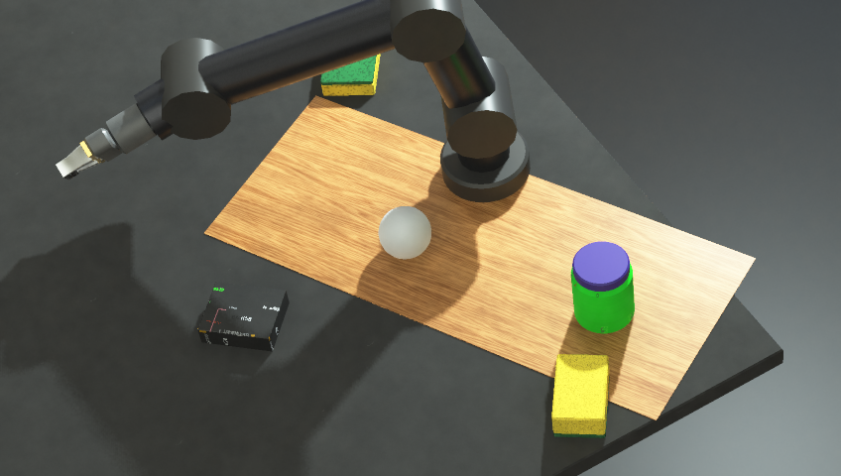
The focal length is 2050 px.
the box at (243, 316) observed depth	2.52m.
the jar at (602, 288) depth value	2.40m.
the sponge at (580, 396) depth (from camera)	2.37m.
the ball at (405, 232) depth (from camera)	2.53m.
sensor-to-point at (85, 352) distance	2.55m.
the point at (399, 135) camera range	2.72m.
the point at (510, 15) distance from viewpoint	3.87m.
